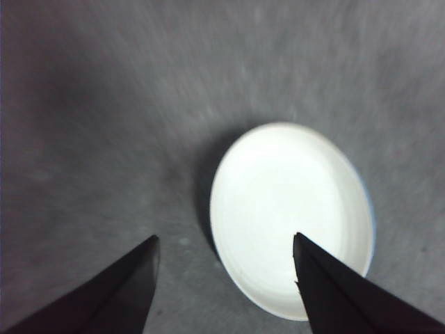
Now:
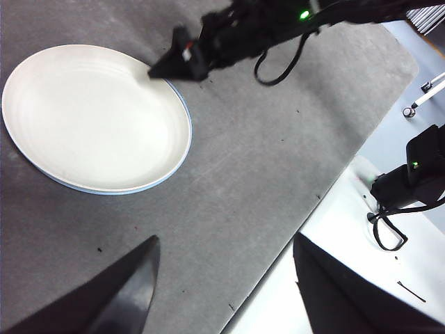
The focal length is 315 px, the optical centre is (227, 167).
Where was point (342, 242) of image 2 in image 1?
out of view
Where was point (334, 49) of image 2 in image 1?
out of view
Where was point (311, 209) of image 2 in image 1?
out of view
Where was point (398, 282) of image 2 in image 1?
out of view
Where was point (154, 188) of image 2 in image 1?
out of view
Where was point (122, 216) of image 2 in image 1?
out of view
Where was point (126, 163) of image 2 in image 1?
out of view
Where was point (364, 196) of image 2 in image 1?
out of view
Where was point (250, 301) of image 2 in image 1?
out of view
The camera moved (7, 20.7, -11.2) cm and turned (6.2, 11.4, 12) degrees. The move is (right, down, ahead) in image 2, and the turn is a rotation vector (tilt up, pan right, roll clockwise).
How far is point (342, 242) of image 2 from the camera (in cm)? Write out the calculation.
In image 1: out of view, so can't triangulate
Estimated depth ≈ 47.0 cm
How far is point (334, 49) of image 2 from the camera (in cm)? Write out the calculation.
In image 1: out of view, so can't triangulate
Estimated depth ≈ 71.0 cm
